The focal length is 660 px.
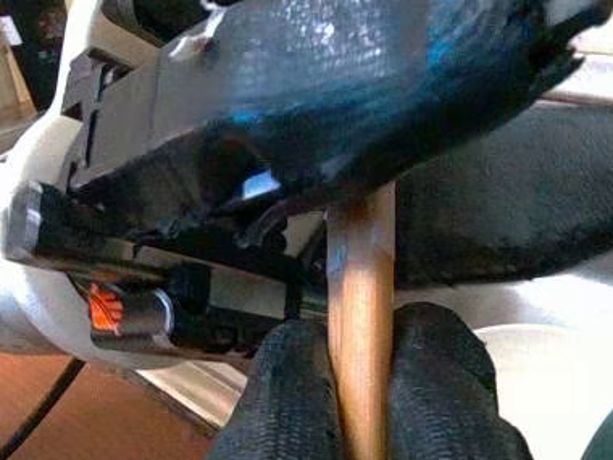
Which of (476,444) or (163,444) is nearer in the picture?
(476,444)

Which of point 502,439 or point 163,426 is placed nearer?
point 502,439

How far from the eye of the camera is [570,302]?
53.2 centimetres

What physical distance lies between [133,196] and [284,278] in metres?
0.050

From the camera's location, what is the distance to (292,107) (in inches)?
2.49

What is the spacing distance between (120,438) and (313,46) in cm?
22.8

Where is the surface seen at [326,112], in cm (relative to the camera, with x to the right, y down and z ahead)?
(0.2, -1.1, 6.2)

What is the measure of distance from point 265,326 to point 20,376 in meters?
0.206

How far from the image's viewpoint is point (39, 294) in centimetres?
14.1

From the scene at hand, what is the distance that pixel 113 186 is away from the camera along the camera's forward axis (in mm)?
89

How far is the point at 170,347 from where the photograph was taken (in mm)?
118

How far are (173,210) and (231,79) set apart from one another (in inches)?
1.04

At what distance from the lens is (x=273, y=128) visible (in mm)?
65

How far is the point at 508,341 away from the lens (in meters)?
0.473

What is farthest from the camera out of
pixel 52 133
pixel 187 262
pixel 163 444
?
pixel 163 444

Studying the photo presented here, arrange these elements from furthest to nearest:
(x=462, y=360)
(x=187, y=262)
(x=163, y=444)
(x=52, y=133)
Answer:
(x=163, y=444) → (x=52, y=133) → (x=187, y=262) → (x=462, y=360)

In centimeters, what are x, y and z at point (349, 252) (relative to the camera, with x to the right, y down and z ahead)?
(0.5, 0.3, 8.2)

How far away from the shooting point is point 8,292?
157 mm

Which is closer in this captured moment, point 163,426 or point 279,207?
point 279,207

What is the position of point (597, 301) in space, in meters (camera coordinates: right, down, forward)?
(0.236, 0.058, 0.526)

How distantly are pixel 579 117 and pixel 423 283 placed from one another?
0.120ft

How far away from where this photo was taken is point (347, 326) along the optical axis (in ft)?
0.262

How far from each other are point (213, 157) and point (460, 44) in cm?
2.9
